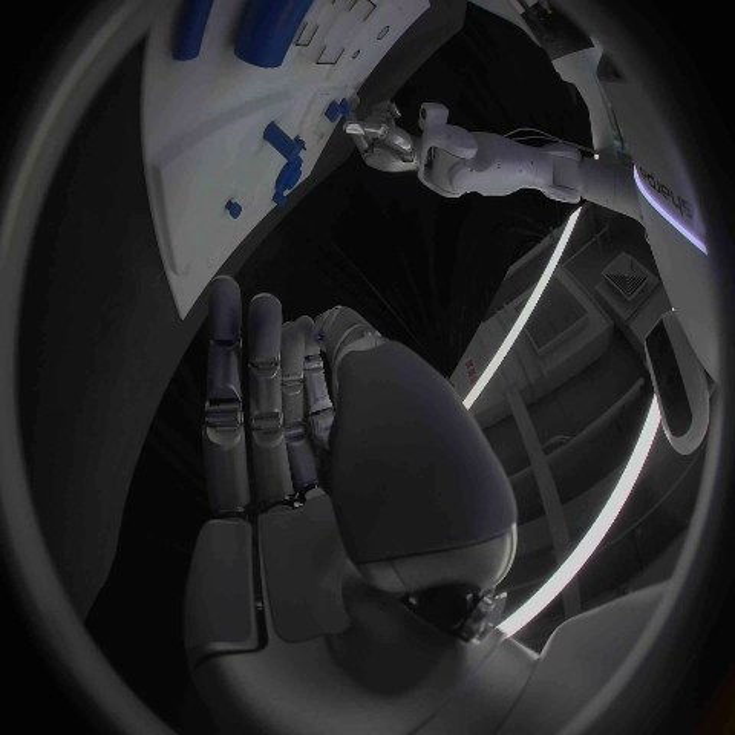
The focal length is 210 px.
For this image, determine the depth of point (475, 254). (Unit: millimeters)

1122mm

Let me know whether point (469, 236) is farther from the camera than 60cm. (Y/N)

Y

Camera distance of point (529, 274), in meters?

2.196m

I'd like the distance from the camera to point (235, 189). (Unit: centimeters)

15.7cm

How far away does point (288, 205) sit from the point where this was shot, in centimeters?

43.9cm

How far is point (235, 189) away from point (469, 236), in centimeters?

126.8cm

